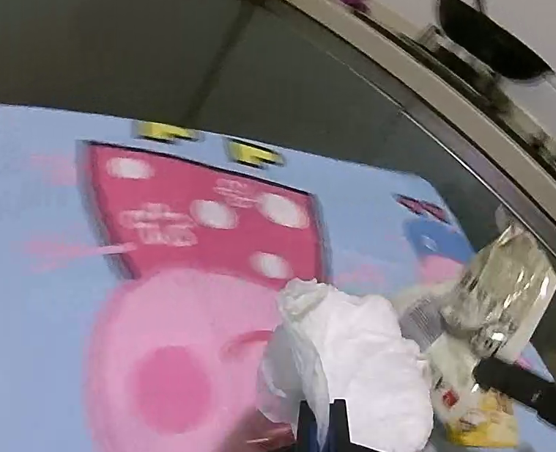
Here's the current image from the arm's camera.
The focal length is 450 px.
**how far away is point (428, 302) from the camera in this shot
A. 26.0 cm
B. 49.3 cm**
A

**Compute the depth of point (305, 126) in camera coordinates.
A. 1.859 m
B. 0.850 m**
B

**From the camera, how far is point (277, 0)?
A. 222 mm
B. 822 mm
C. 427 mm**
B

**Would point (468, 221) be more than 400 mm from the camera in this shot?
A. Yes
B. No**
A

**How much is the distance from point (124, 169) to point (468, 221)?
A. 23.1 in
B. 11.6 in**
A

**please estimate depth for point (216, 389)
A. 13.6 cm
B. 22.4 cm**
B

